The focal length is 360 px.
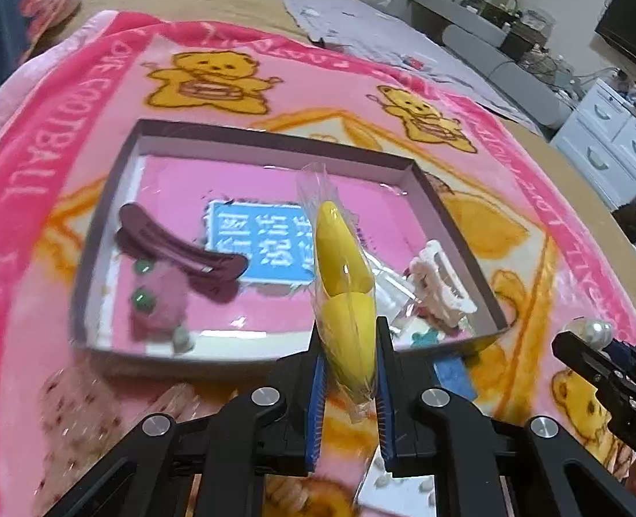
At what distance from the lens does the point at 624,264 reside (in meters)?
0.550

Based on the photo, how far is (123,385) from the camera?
176 millimetres

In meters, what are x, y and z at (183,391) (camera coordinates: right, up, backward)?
(-0.073, -0.072, -0.173)

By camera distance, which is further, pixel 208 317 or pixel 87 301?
pixel 208 317

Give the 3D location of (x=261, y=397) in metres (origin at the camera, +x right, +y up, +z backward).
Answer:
(-0.013, -0.032, -0.077)

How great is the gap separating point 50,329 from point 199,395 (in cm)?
10.9

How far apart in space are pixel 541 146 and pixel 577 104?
0.952 m

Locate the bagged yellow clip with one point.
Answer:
(344, 298)

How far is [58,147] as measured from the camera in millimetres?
273

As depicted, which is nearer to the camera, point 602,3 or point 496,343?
point 496,343

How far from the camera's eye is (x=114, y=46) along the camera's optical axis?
0.403 meters

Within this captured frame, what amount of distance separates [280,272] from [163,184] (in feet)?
0.444

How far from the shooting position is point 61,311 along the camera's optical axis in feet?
0.620

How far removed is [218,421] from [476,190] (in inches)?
19.52

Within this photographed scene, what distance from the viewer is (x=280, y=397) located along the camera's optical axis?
0.250 ft

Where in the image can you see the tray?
[257, 356]

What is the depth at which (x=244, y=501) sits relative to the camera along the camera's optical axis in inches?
1.90

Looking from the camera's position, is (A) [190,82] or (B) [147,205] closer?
(B) [147,205]

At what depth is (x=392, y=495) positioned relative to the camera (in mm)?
169
